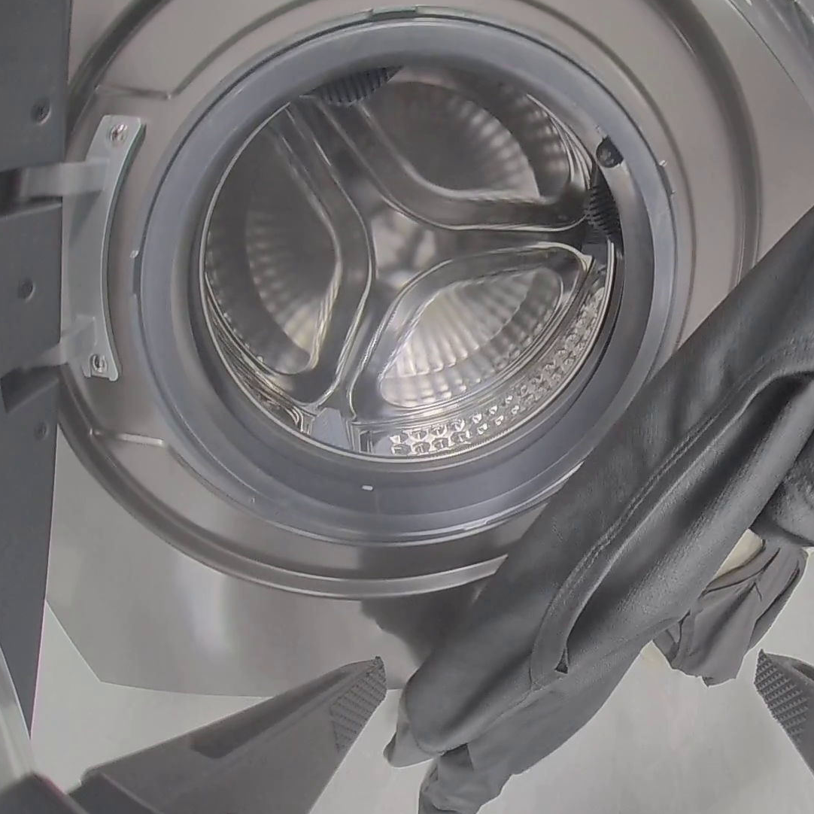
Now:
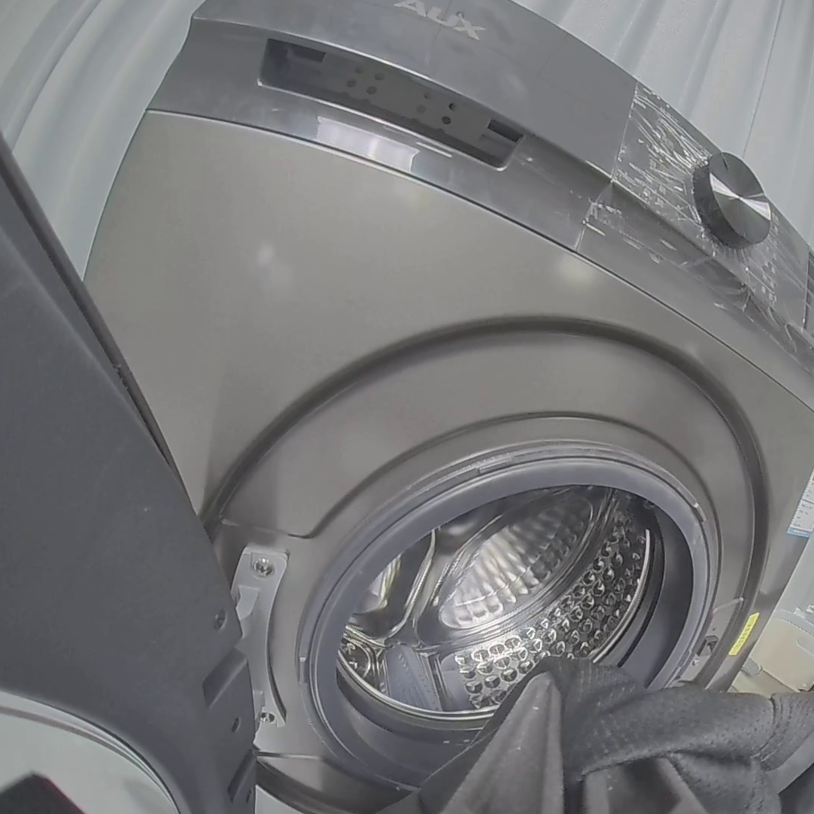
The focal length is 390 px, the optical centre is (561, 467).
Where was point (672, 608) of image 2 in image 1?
[627, 338]
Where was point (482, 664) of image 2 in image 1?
[418, 441]
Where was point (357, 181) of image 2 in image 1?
out of view
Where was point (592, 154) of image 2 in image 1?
out of view
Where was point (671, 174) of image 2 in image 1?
out of view
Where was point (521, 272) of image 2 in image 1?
out of view
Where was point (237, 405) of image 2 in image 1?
out of view
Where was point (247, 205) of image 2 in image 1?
out of view
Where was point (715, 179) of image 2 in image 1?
out of view
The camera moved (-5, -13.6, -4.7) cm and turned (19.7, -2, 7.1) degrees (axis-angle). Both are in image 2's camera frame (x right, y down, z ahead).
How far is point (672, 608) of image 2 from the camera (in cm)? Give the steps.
In image 1: (627, 338)
Lens distortion: too large to triangulate
Depth: about 34.8 cm
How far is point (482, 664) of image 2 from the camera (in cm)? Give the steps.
In image 1: (418, 441)
Lens distortion: too large to triangulate
Depth: about 55.0 cm
